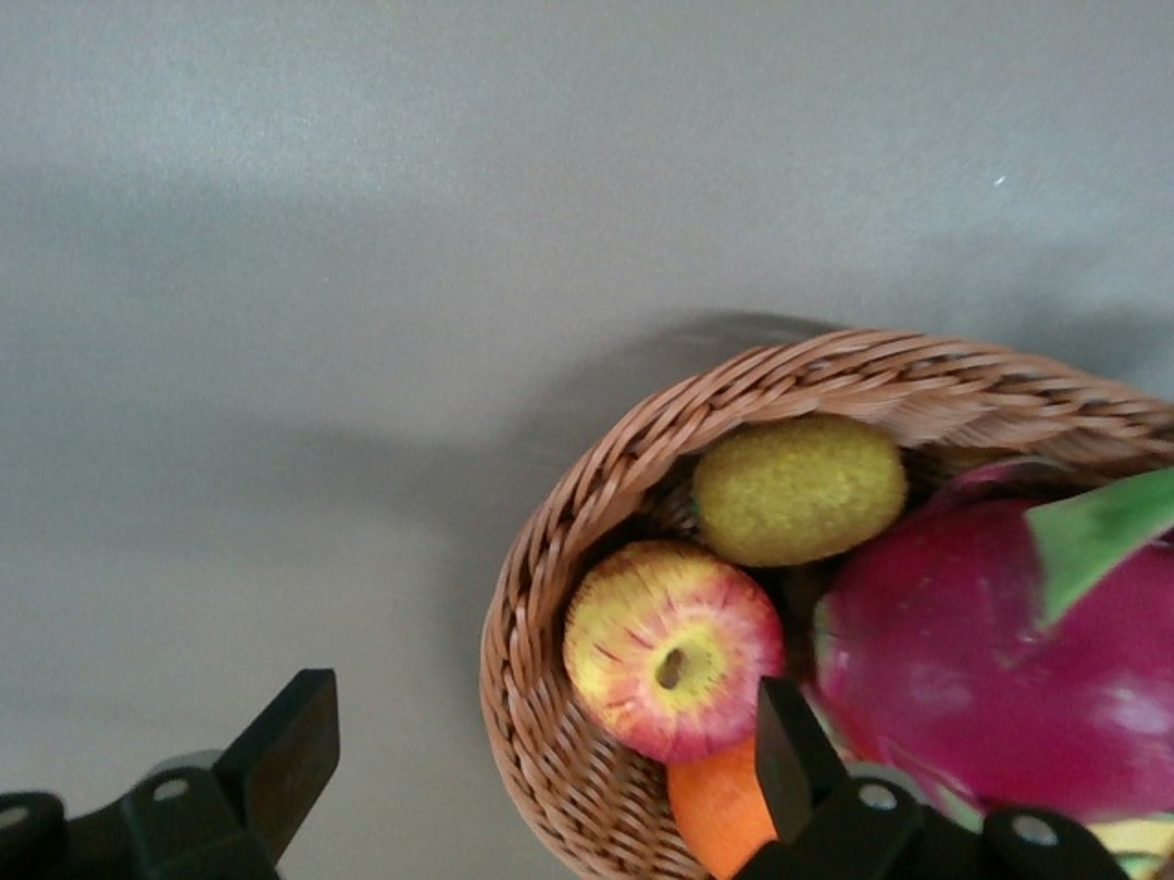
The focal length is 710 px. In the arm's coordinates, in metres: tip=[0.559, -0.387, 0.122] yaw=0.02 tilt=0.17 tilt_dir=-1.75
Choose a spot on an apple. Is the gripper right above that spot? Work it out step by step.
Apple: pixel (674, 646)
Spot straight below the gripper: (569, 579)
Gap right in the image ≈ 0.034 m
Gap up in the image ≈ -0.015 m
Image right, in the arm's axes = (cos(yaw), sin(yaw)) = (cos(0.02), sin(0.02)) = (1.000, 0.020)
Image up, in the arm's axes = (-sin(yaw), cos(yaw)) = (-0.020, 1.000)
Move = gap right × image right + gap up × image up = 0.034 × (1.000, 0.020) + (-0.015) × (-0.020, 1.000) = (0.034, -0.014) m
Goal = tip + move = (0.559, -0.387) + (0.034, -0.014) = (0.593, -0.401) m
Length of the move = √(0.034² + (-0.014)²) = 0.037 m
Lined up (within 0.02 m)? 0.037 ≥ 0.02, so no
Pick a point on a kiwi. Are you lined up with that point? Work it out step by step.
Kiwi: pixel (798, 486)
Spot straight below the gripper: (569, 579)
Gap right in the image ≈ 0.070 m
Gap up in the image ≈ 0.037 m
Image right, in the arm's axes = (cos(yaw), sin(yaw)) = (cos(0.02), sin(0.02)) = (1.000, 0.020)
Image up, in the arm's axes = (-sin(yaw), cos(yaw)) = (-0.020, 1.000)
Move = gap right × image right + gap up × image up = 0.070 × (1.000, 0.020) + 0.037 × (-0.020, 1.000) = (0.069, 0.038) m
Goal = tip + move = (0.559, -0.387) + (0.069, 0.038) = (0.628, -0.349) m
Length of the move = √(0.069² + 0.038²) = 0.079 m
Lined up (within 0.02 m)? 0.079 ≥ 0.02, so no
